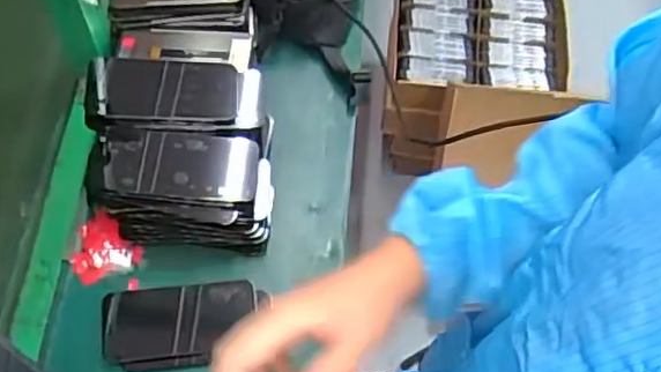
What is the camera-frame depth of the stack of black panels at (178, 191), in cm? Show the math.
Opposite edges: (83, 182), (273, 197)
Actual span parallel to the image plane ≈ 20.7 cm
Apparent span = √((273 - 83)² + (197 - 182)²) = 191 px
Focal length ≈ 690 px
Distance from the camera = focal length × actual span / apparent span = 690 × 20.7 / 191 = 74.8 cm
